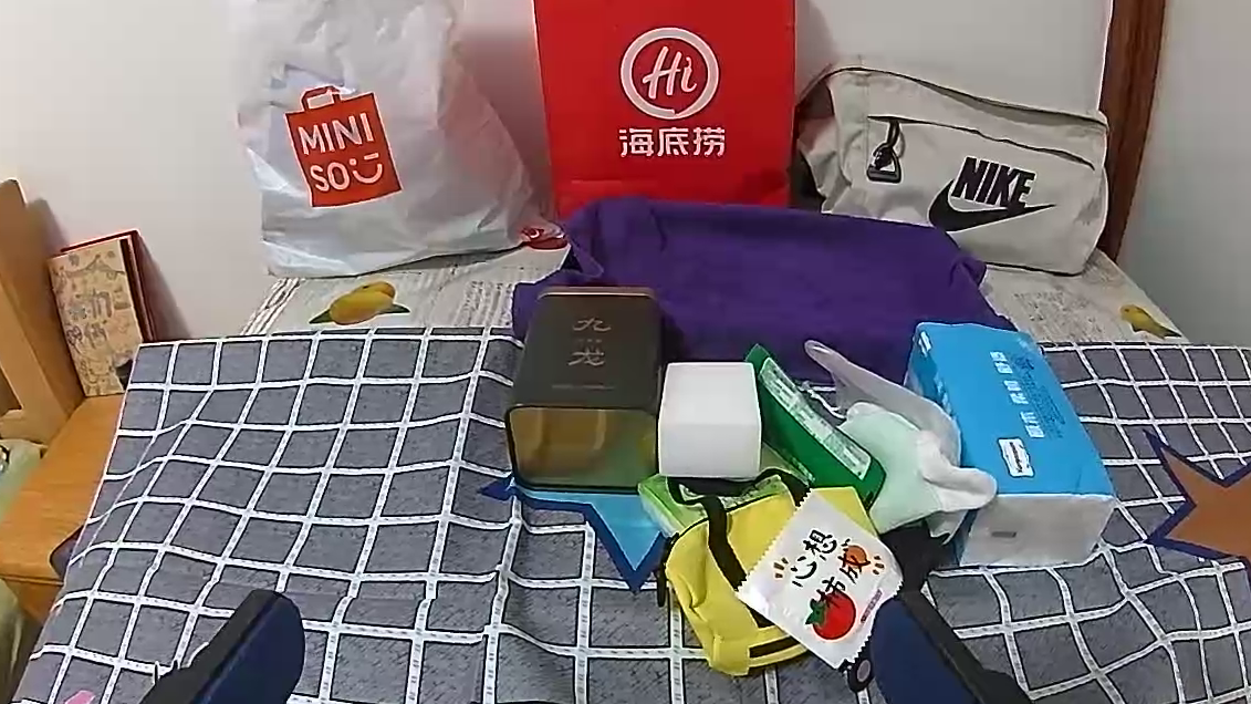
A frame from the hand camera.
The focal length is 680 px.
the white sponge block, width
49 mm

How far does the red paper bag at pixel x=665, y=45 lie from the point of view of this shot?
525 mm

Please give distance of the red paper bag at pixel x=665, y=45 from the blue tissue pack at pixel x=1052, y=505.
464 mm

